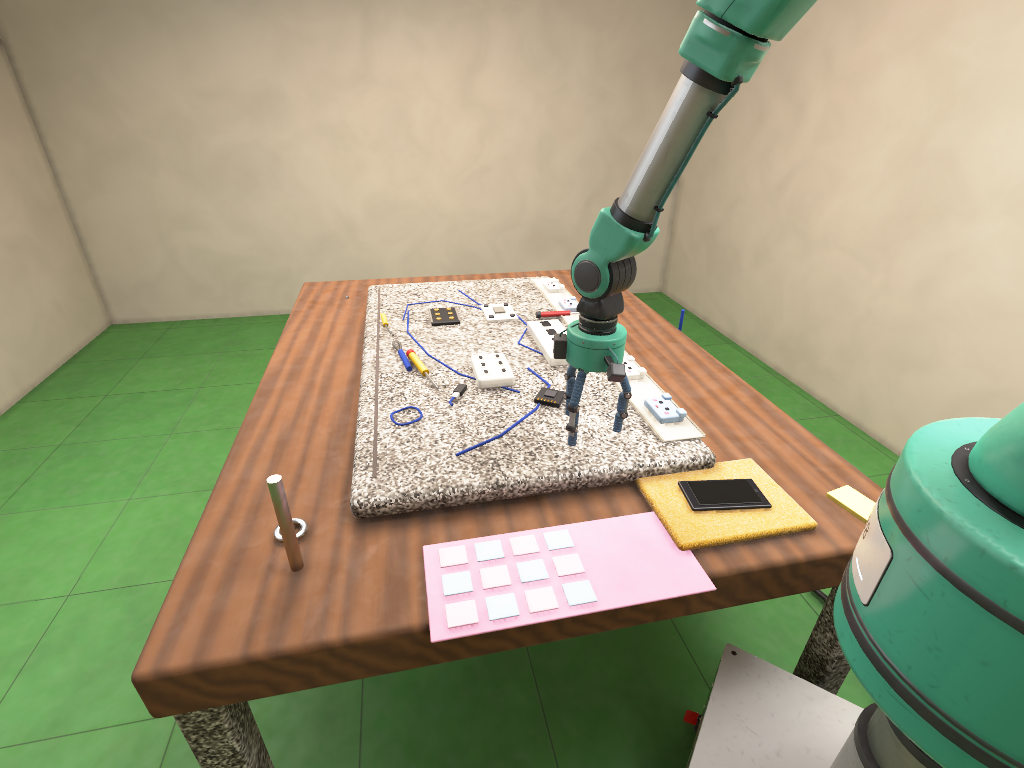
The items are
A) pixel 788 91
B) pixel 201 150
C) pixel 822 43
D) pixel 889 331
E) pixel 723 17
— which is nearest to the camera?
pixel 723 17

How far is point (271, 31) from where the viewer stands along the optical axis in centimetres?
292.3

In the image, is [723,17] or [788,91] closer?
[723,17]

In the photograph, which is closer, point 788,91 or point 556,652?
point 556,652

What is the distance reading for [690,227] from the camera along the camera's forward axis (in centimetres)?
375.5

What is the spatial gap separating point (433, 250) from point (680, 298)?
1917 millimetres

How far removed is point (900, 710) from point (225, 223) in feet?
12.660

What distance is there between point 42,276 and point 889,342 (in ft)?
14.274

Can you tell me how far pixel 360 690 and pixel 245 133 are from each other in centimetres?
317.9

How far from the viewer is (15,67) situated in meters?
2.766

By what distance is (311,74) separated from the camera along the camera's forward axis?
10.032 ft

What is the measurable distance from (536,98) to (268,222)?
194.6 cm

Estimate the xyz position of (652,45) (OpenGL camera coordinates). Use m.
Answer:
(0.924, 2.226, -3.374)

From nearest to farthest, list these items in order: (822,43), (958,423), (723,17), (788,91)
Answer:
(723,17) < (958,423) < (822,43) < (788,91)

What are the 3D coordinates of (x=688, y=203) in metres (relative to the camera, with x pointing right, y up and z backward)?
(1.291, 1.320, -3.752)

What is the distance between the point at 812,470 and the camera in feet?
3.498

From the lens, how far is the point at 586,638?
4.887ft

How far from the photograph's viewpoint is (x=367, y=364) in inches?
53.40

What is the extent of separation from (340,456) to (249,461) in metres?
0.183

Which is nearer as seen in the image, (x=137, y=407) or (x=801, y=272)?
(x=137, y=407)

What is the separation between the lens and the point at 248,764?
2.729 feet

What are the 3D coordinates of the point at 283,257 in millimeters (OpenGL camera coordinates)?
(-1563, 865, -3508)

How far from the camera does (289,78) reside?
304.4cm
